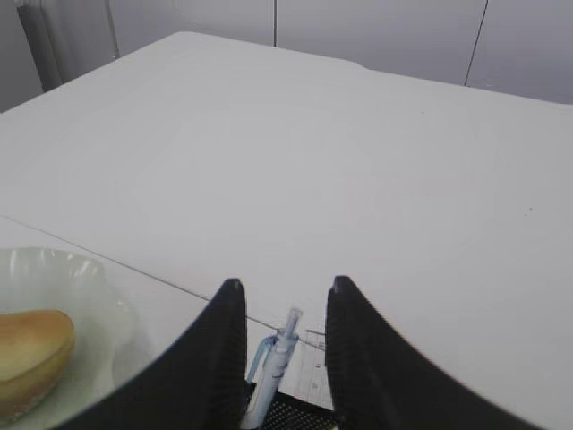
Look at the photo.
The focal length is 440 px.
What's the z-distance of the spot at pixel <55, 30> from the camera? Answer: 1318 millimeters
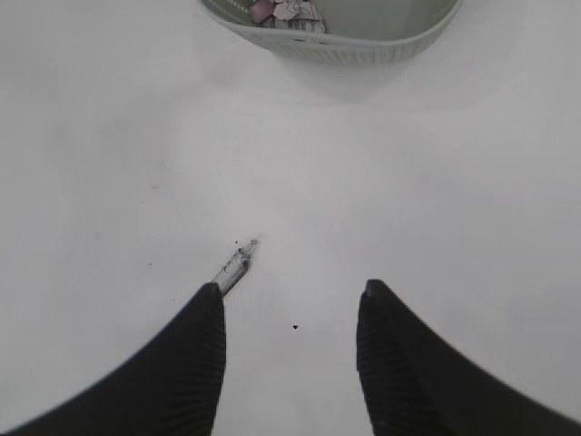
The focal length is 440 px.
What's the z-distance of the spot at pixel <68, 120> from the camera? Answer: 370 millimeters
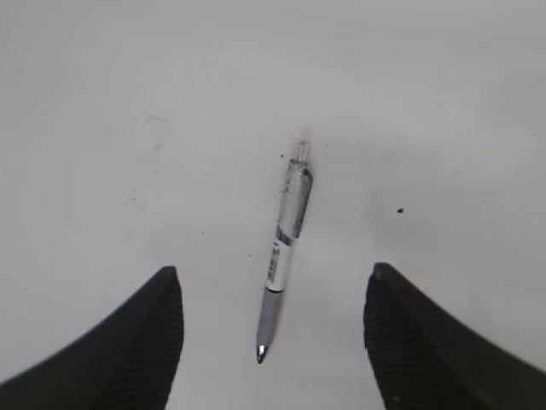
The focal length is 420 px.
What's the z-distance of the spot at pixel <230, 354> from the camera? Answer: 290 millimeters
